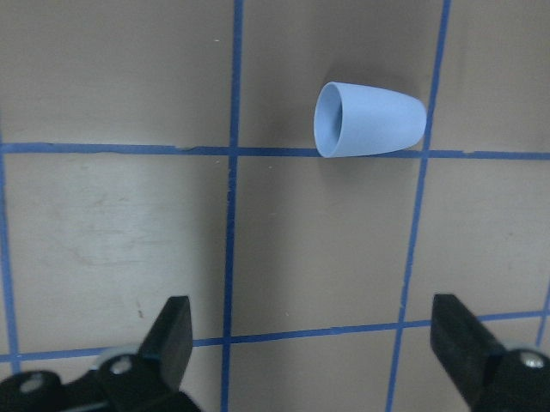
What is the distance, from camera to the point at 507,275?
22.67 inches

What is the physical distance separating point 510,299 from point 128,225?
539mm

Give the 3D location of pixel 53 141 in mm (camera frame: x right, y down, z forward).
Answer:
(-234, -65, 411)

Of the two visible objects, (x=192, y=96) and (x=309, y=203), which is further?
(x=309, y=203)

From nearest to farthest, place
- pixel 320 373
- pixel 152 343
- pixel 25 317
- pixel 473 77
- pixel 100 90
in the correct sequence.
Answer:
pixel 152 343
pixel 100 90
pixel 25 317
pixel 473 77
pixel 320 373

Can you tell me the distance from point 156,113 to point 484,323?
0.532 m

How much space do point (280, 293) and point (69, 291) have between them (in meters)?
0.244

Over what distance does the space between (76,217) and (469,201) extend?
0.480 metres

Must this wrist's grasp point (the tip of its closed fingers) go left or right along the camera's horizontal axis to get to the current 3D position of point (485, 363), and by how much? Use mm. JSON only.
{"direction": "right", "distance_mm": 43}

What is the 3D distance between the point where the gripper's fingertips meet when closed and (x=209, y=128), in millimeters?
320

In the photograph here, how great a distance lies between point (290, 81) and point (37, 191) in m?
0.294

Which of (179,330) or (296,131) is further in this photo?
(296,131)

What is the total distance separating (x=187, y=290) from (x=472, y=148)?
1.305 ft

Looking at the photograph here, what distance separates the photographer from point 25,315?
1.461ft

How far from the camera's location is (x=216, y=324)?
1.631ft

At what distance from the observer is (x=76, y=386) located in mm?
100

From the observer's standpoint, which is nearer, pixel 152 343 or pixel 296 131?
pixel 152 343

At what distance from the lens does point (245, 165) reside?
1.505ft

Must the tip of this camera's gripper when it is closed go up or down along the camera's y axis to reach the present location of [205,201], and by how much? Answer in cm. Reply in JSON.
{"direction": "up", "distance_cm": 4.3}

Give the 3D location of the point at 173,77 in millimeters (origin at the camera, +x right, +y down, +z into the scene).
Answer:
(-114, -133, 421)

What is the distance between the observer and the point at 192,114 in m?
0.434

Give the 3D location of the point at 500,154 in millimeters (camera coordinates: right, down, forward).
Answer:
(286, -66, 525)

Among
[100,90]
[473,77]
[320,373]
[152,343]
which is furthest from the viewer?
[320,373]

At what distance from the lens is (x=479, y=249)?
55.4 centimetres

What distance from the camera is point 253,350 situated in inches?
20.35

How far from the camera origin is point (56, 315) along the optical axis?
453mm

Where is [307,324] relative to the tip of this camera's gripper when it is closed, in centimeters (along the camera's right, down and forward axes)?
(2.1, 11.8, 36.6)
